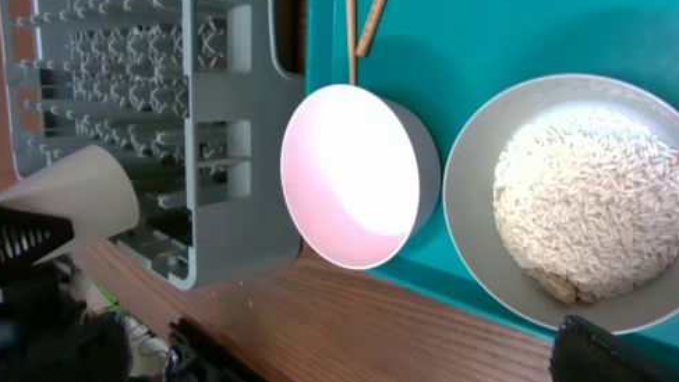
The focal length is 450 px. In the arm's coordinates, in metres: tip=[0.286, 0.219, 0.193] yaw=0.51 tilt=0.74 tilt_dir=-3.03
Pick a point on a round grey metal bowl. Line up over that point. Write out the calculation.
Round grey metal bowl: at (629, 312)
Where the gripper would land: (575, 195)
Offset right in the picture ~ 0.034 m
Offset up in the picture ~ -0.044 m
Picture right, in the arm's axes = (cos(yaw), sin(yaw)) = (cos(0.51), sin(0.51)) = (0.873, 0.488)
Picture up, in the arm's axes = (-sin(yaw), cos(yaw)) = (-0.488, 0.873)
Move = offset right * picture right + offset up * picture up = 0.034 * (0.873, 0.488) + (-0.044) * (-0.488, 0.873) = (0.051, -0.022) m
Goal = tip + move = (0.286, 0.219) + (0.051, -0.022) = (0.337, 0.197) m
Length of the move = sqrt(0.051**2 + (-0.022)**2) = 0.056 m
Already lined up (within 0.02 m)? 0.056 >= 0.02, so no
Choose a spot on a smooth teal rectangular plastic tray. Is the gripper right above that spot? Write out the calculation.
Smooth teal rectangular plastic tray: at (672, 27)
Where the gripper would land: (575, 195)
Offset right in the picture ~ 0.033 m
Offset up in the picture ~ 0.084 m
Picture right, in the arm's axes = (cos(yaw), sin(yaw)) = (cos(0.51), sin(0.51)) = (0.873, 0.488)
Picture up, in the arm's axes = (-sin(yaw), cos(yaw)) = (-0.488, 0.873)
Move = offset right * picture right + offset up * picture up = 0.033 * (0.873, 0.488) + 0.084 * (-0.488, 0.873) = (-0.012, 0.089) m
Goal = tip + move = (0.286, 0.219) + (-0.012, 0.089) = (0.274, 0.308) m
Length of the move = sqrt((-0.012)**2 + 0.089**2) = 0.090 m
Lined up (within 0.02 m)? 0.090 >= 0.02, so no
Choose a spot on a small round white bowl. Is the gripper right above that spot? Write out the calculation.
Small round white bowl: at (360, 155)
Where the gripper would land: (575, 195)
Offset right in the picture ~ -0.140 m
Offset up in the picture ~ 0.010 m
Picture right, in the arm's axes = (cos(yaw), sin(yaw)) = (cos(0.51), sin(0.51)) = (0.873, 0.488)
Picture up, in the arm's axes = (-sin(yaw), cos(yaw)) = (-0.488, 0.873)
Move = offset right * picture right + offset up * picture up = -0.140 * (0.873, 0.488) + 0.010 * (-0.488, 0.873) = (-0.127, -0.060) m
Goal = tip + move = (0.286, 0.219) + (-0.127, -0.060) = (0.159, 0.159) m
Length of the move = sqrt((-0.127)**2 + (-0.060)**2) = 0.140 m
Lined up (within 0.02 m)? 0.140 >= 0.02, so no
